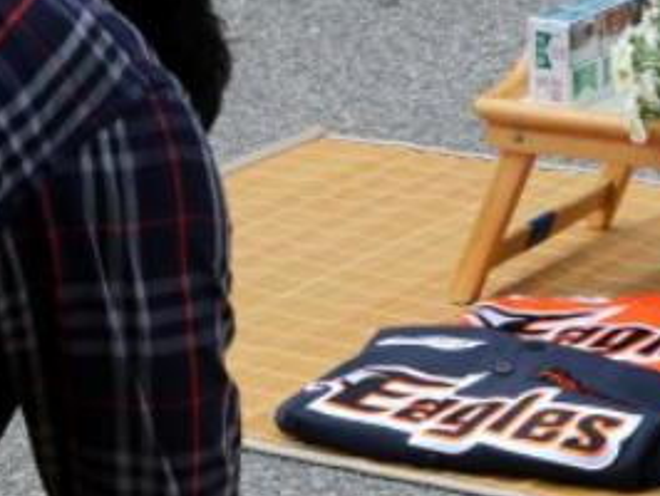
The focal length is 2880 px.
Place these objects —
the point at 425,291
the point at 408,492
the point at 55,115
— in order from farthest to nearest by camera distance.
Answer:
the point at 425,291 > the point at 408,492 > the point at 55,115

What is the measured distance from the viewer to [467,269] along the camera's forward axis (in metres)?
4.01

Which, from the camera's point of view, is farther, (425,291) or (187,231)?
(425,291)

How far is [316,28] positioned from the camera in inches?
220

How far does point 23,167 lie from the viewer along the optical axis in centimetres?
165

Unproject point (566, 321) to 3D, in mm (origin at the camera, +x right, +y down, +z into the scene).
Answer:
(314, 97, 3808)

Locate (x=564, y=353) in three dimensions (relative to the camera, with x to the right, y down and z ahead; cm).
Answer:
(29, 13, 360)

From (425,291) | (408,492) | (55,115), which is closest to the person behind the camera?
(55,115)

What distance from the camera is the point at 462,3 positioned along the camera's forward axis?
18.9ft

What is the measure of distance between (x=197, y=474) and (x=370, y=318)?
2.13 m

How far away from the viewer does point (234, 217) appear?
442 cm

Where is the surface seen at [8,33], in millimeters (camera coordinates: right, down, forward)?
(-184, -123, 1654)

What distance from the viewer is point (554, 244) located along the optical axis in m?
4.25

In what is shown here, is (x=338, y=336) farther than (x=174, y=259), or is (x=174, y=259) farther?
(x=338, y=336)

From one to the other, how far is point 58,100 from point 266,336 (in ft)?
7.43

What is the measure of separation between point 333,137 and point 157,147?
3.17 m

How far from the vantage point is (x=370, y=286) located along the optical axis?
4094 mm

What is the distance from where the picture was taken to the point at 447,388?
3.60 metres

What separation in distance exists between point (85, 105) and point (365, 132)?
3.24m

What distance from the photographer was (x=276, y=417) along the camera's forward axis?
142 inches

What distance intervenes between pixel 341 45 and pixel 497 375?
194 cm

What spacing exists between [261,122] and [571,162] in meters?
0.58

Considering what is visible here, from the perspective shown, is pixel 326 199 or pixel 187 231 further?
pixel 326 199
